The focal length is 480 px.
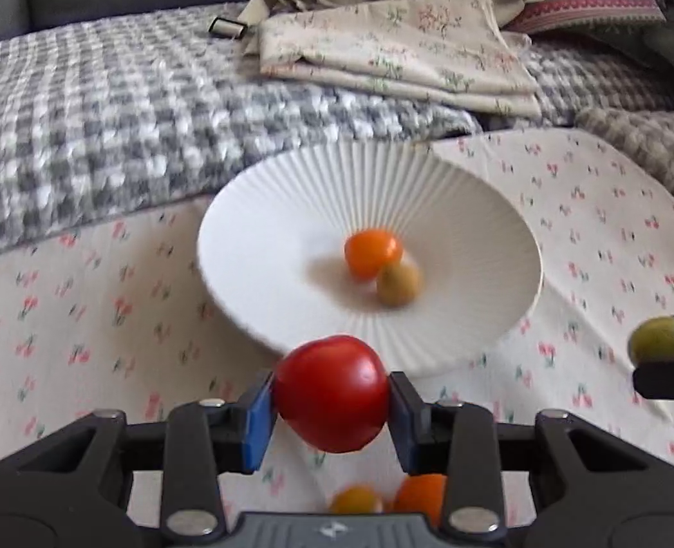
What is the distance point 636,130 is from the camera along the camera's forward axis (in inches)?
16.85

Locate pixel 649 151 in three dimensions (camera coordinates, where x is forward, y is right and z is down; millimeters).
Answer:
(412, 328, -127)

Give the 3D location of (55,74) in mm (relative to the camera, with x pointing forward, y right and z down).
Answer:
(440, -317, -225)

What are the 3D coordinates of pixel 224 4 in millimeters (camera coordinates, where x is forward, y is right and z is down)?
(696, -188, -451)

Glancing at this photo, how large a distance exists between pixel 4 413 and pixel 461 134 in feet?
1.424

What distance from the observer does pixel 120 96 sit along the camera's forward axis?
14.81 inches

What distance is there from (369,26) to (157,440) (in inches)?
22.55

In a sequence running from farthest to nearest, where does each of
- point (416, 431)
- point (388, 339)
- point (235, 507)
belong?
point (388, 339), point (235, 507), point (416, 431)

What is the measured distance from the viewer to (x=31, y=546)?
0.156ft

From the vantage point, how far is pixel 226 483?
0.212 metres

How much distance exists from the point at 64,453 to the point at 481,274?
0.265m

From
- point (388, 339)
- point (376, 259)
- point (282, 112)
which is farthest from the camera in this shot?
point (282, 112)

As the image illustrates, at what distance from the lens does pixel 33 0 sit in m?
0.606

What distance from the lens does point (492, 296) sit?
0.275 m

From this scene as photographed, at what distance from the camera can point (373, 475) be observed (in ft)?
0.725

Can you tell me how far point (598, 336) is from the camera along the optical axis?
28.7 centimetres

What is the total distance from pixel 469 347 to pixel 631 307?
0.166 meters

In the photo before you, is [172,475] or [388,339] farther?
[388,339]

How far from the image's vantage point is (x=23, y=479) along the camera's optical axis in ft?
0.202

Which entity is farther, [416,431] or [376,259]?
[376,259]

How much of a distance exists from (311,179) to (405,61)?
21.8cm

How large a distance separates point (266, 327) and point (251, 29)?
18.39 inches

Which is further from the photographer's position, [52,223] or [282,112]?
[282,112]
